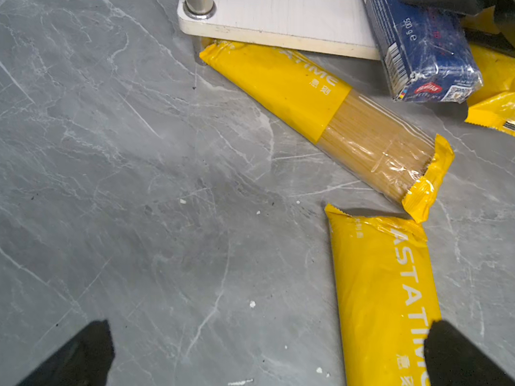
I need to center on the Barilla spaghetti box at (433, 72). Shift left or right?
right
I need to center on the yellow-ended bag at (378, 146). Shift left or right?
right
I need to center on the yellow bag at (385, 286). Shift left or right?
right
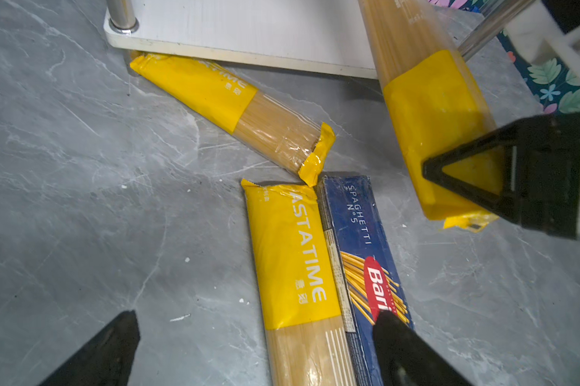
I need to center on the slanted yellow bag at (312, 375). Shift left or right?
right
I need to center on the blue spaghetti box at (363, 267). Shift left or right?
right
